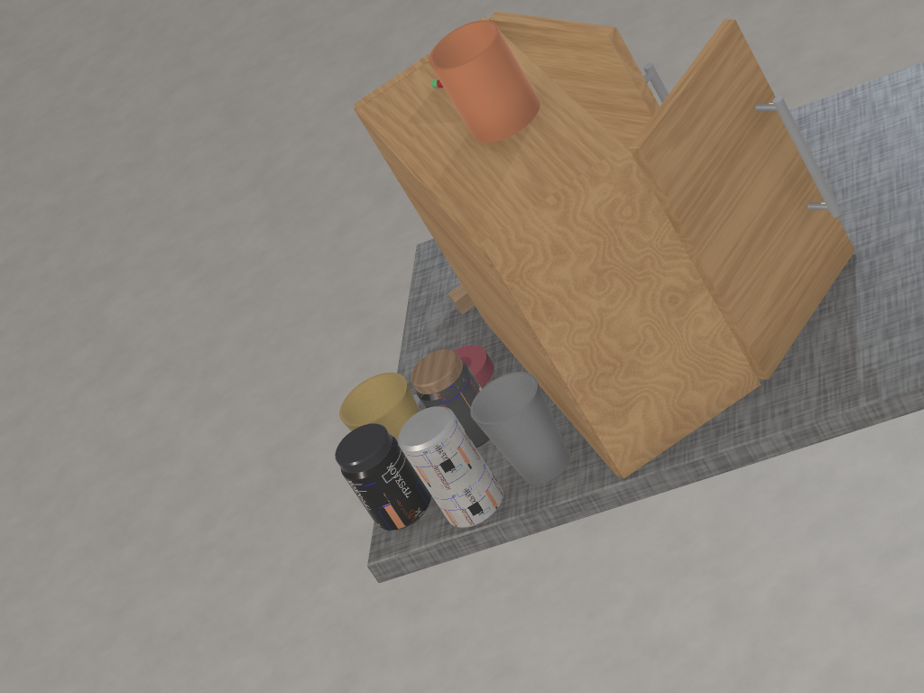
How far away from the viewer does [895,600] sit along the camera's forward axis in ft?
13.248

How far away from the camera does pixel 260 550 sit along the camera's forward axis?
15.821ft

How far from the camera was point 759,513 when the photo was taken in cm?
430.7

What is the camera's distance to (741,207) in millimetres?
3069

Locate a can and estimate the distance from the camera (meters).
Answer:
[450, 466], 3.120 meters

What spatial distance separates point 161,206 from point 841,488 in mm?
1998

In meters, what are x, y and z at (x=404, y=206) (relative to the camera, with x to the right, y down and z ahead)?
(-0.103, -0.251, 5.419)

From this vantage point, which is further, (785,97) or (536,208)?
(785,97)

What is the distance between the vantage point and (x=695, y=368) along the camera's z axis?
10.118 ft

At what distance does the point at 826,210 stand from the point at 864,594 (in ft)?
3.390

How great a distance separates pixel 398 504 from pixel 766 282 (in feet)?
1.496

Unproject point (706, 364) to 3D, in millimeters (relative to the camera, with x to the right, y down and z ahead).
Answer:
(250, 18, 3087)

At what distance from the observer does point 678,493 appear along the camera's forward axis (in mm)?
4430

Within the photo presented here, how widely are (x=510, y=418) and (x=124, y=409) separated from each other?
7.666ft

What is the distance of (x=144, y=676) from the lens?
4.714 meters

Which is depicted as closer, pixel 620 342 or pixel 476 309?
pixel 620 342

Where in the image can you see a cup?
(522, 426)

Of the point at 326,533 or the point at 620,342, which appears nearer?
the point at 620,342

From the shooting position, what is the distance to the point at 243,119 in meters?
5.965
